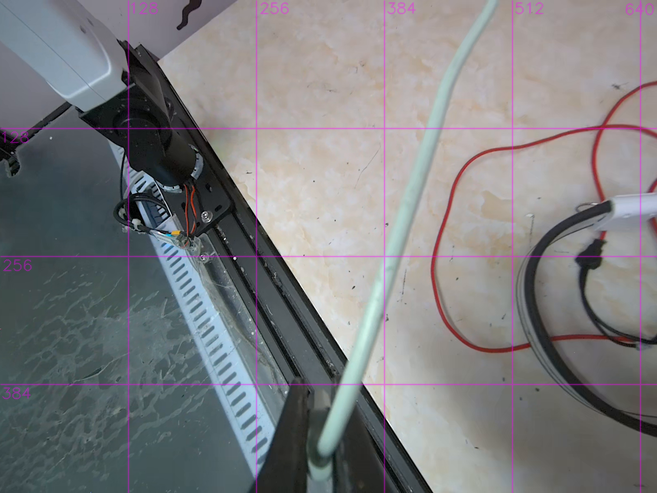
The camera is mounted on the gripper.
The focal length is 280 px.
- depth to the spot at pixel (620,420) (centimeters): 22.9
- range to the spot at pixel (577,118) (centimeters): 31.3
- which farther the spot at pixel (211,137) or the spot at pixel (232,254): spot at pixel (211,137)
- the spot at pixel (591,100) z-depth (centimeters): 31.6
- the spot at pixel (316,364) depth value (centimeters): 29.1
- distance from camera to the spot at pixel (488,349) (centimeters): 26.9
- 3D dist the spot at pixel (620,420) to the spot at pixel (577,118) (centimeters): 27.7
